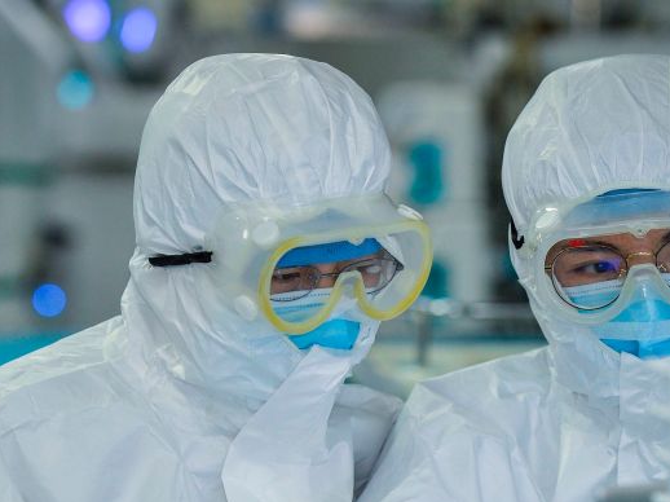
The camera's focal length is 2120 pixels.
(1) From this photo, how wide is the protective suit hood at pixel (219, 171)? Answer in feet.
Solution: 0.8 ft, roughly.
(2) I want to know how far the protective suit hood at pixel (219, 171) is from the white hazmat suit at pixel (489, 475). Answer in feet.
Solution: I'd say 1.0 ft.
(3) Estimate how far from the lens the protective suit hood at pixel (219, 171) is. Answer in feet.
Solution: I'd estimate 5.0 ft.
